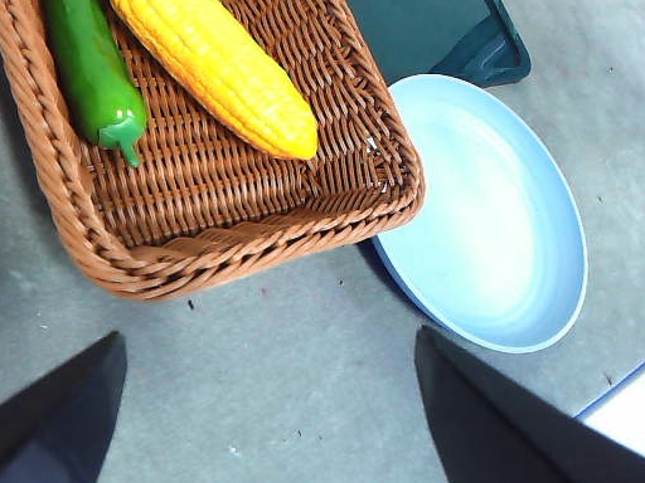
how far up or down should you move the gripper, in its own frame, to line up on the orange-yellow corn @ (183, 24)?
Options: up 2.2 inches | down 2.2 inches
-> up 2.2 inches
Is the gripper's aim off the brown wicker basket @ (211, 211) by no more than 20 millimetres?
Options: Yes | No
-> No
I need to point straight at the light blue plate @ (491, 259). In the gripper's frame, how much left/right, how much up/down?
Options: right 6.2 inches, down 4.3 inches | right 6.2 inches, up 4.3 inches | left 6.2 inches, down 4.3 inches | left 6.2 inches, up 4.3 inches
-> right 6.2 inches, down 4.3 inches
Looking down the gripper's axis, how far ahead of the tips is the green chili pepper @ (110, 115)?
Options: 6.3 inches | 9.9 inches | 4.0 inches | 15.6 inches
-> 6.3 inches
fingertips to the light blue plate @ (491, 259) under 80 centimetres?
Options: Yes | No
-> Yes
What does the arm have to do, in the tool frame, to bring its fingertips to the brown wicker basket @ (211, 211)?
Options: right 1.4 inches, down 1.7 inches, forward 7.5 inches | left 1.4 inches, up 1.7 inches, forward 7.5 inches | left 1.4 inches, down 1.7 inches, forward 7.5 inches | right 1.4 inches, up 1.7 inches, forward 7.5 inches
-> left 1.4 inches, down 1.7 inches, forward 7.5 inches
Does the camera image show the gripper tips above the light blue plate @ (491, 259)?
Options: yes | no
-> no
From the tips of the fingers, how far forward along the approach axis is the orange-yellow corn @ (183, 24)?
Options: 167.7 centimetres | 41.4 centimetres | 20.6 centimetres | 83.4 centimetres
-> 20.6 centimetres
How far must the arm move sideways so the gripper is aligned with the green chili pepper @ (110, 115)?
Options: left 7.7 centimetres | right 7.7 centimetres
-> left 7.7 centimetres
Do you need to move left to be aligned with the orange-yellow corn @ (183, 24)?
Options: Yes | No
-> Yes
